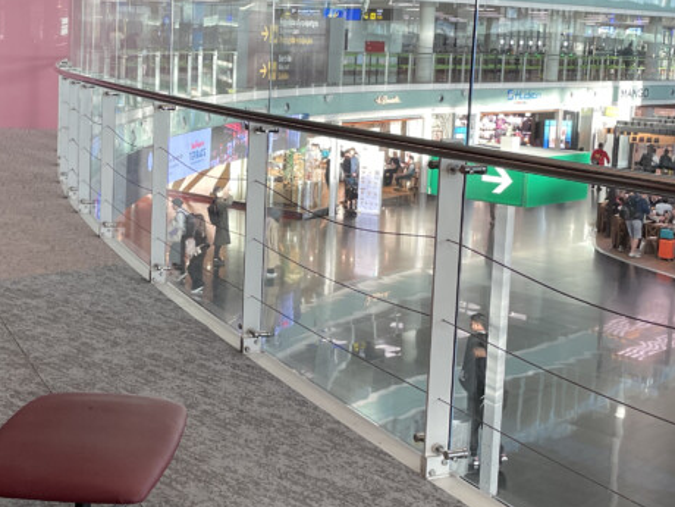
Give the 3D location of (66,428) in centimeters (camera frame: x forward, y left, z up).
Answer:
(222, 59, -38)

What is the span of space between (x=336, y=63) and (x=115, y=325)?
1.67 metres

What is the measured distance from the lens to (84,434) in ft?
7.21

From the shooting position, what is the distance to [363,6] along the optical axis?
4.75 meters

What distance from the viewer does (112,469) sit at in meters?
2.05

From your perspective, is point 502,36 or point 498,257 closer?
point 498,257

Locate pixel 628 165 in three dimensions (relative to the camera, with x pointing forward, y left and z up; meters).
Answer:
(2.35, -0.62, 0.19)

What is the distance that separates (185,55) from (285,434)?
4.05 metres

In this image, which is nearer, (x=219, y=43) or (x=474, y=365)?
(x=474, y=365)

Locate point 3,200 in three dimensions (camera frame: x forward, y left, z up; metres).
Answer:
(7.35, 2.42, 0.38)

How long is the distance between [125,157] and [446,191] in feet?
13.0

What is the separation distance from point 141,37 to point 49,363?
13.6 ft

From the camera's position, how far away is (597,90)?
2.67 meters

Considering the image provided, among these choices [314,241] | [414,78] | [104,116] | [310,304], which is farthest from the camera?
[310,304]

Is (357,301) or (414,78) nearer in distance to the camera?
(414,78)

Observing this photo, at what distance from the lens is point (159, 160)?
15.3ft

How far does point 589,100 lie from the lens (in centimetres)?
265

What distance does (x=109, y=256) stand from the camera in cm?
532

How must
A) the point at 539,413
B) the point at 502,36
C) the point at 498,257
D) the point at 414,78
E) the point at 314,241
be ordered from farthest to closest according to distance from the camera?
1. the point at 539,413
2. the point at 314,241
3. the point at 414,78
4. the point at 502,36
5. the point at 498,257

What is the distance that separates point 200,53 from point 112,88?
102 cm

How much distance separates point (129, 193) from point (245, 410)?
364 cm

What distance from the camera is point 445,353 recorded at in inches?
108

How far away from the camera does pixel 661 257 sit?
270cm
